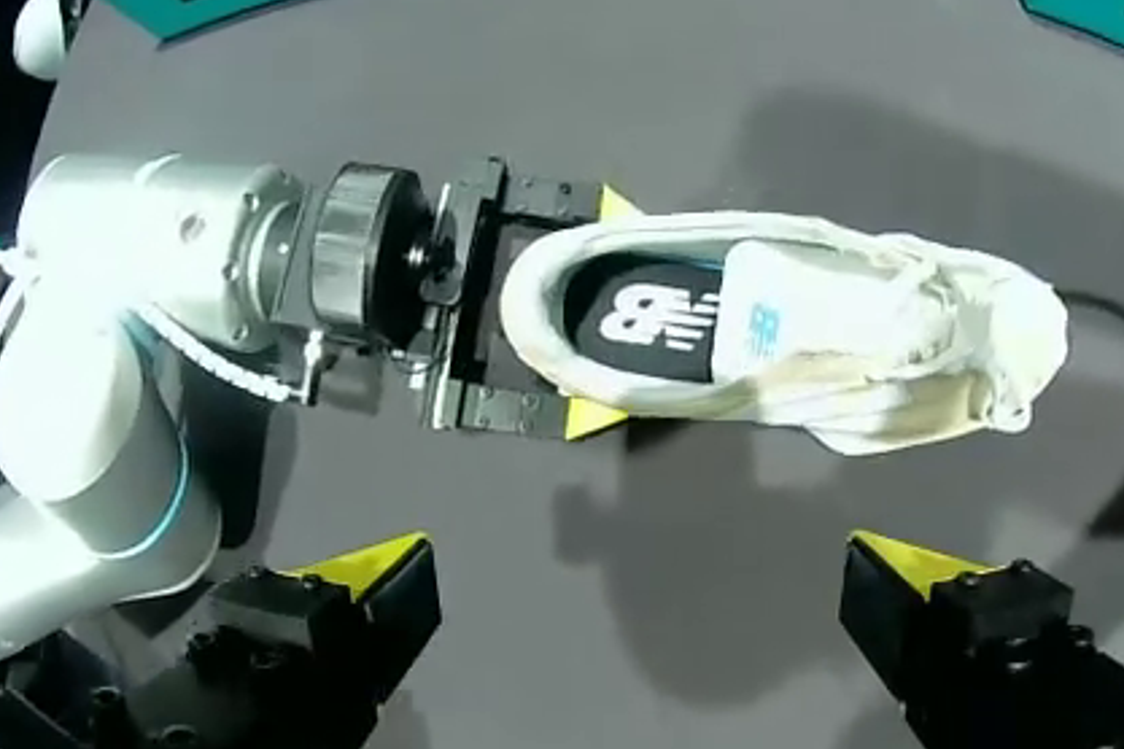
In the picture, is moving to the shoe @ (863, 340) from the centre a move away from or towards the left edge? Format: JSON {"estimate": "away from"}
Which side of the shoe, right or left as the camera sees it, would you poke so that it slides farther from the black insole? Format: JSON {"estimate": "left"}
